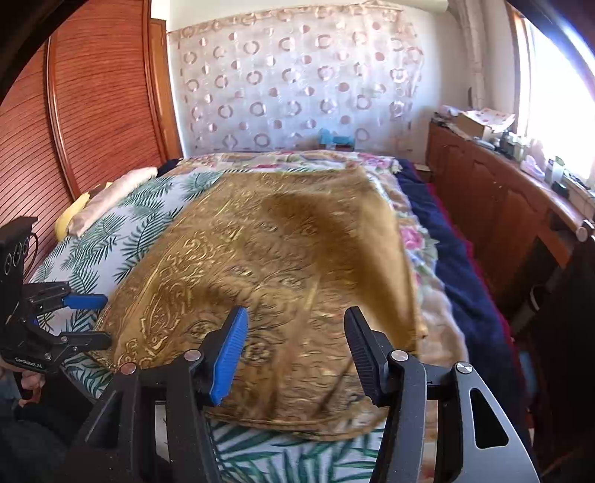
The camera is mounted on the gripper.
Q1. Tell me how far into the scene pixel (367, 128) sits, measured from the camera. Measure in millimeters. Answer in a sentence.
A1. The camera is separated from pixel (367, 128) by 1730 mm.

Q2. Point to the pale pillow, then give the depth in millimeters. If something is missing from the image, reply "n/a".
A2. (112, 193), 369 mm

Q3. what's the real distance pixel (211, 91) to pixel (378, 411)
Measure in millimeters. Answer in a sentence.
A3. In the real scene, pixel (211, 91) and pixel (378, 411) are separated by 2331 mm, point to point.

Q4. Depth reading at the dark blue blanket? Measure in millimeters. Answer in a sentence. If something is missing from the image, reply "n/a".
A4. The dark blue blanket sits 640 mm from the camera.

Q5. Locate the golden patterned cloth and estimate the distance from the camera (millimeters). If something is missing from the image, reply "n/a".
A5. (283, 268), 187 mm

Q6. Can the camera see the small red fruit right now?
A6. No

